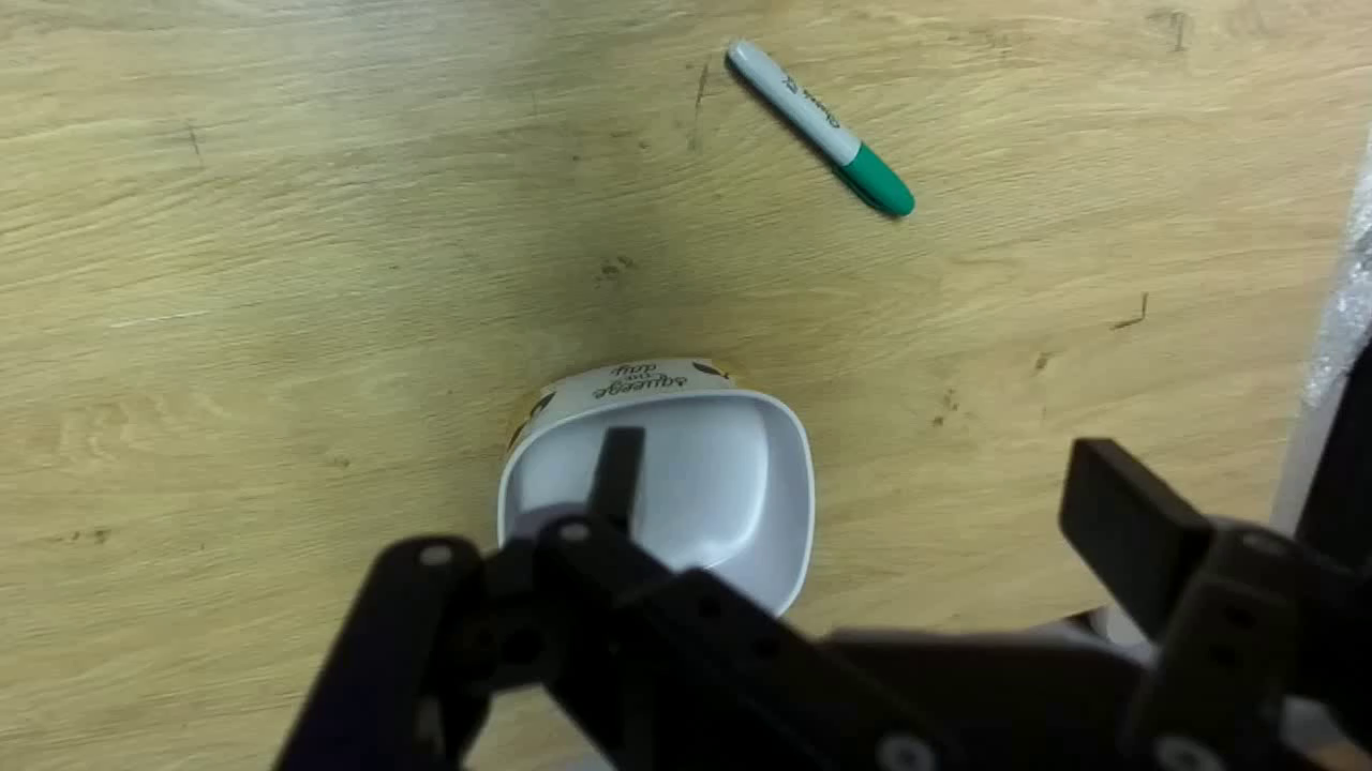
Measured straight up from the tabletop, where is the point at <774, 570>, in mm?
Approximately 48 mm
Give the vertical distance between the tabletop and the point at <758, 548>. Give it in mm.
Approximately 28 mm
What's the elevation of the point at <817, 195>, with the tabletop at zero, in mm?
Approximately 0 mm
